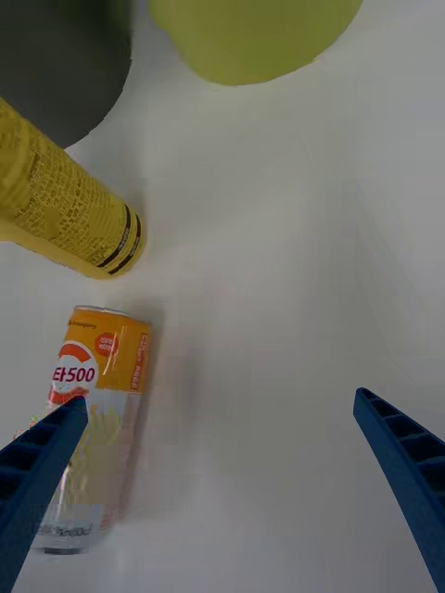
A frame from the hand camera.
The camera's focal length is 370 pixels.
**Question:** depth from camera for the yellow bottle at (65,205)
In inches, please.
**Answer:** 8

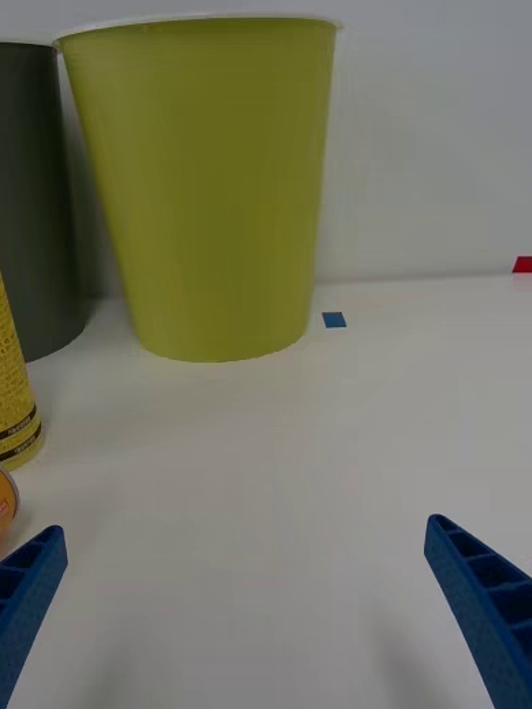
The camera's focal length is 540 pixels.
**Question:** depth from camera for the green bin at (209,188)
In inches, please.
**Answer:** 14

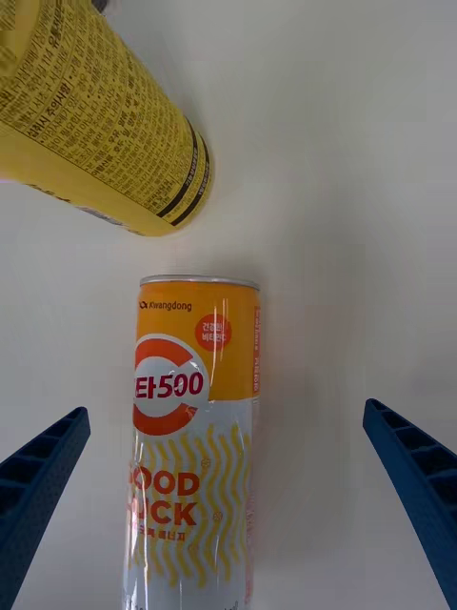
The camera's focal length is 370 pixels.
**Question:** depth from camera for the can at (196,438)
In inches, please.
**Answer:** 5

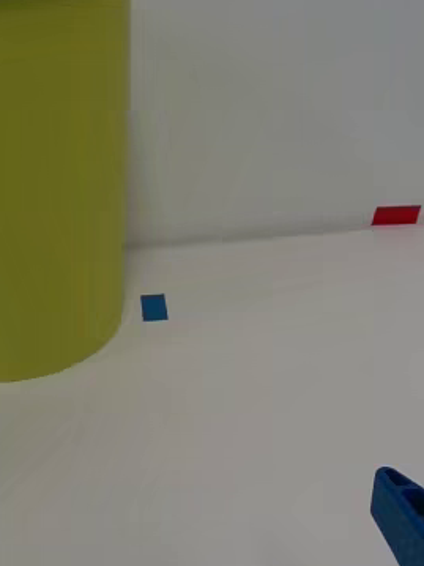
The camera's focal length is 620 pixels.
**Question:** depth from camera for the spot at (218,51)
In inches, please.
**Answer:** 19

